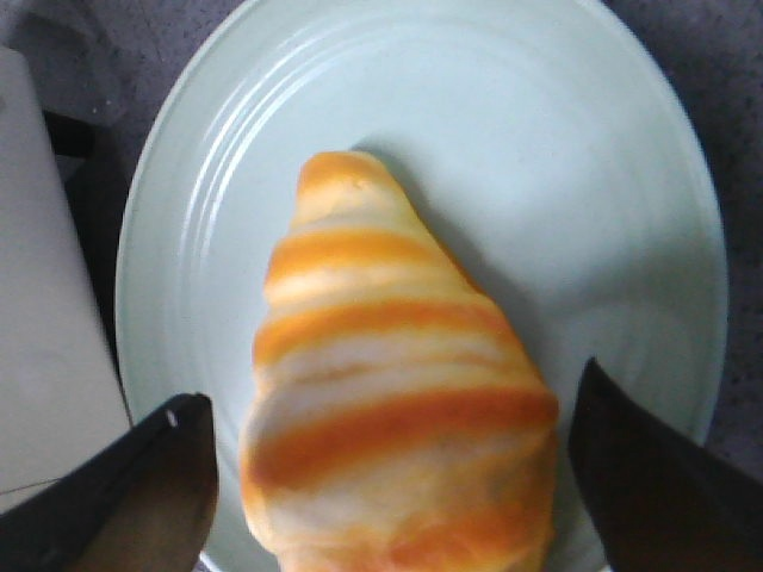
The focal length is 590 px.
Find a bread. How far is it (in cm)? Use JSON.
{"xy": [398, 441], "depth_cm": 11.4}
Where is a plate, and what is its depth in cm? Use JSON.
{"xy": [539, 142], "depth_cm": 15.9}
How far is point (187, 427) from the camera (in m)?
0.103
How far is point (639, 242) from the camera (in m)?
0.137
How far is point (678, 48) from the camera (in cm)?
14.9
